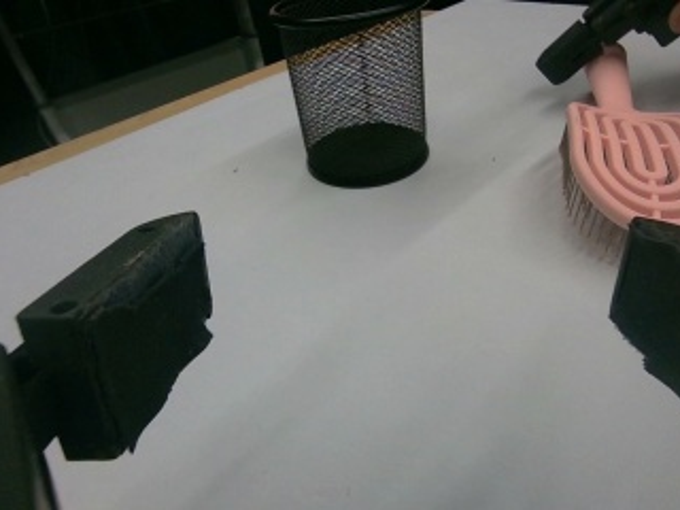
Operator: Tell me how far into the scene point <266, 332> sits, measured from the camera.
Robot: 204 mm from the camera.
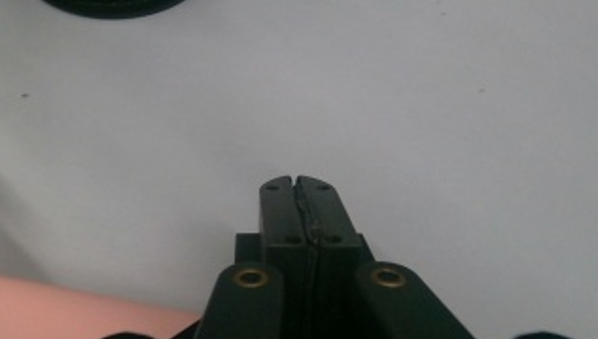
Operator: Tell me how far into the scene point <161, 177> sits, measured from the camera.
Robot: 129 mm from the camera.
